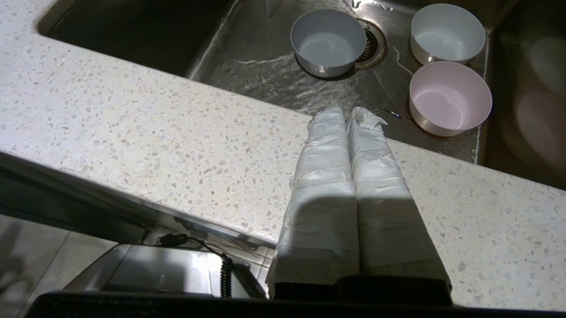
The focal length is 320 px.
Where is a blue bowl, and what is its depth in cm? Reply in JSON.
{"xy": [328, 42], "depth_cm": 55.2}
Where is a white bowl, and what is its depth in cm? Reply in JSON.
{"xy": [447, 32], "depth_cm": 56.5}
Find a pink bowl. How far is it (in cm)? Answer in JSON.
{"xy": [449, 96], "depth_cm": 50.8}
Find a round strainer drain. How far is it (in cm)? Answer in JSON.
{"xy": [373, 47], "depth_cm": 56.3}
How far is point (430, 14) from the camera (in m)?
0.56
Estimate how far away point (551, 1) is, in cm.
41.9
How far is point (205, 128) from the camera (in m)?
0.24
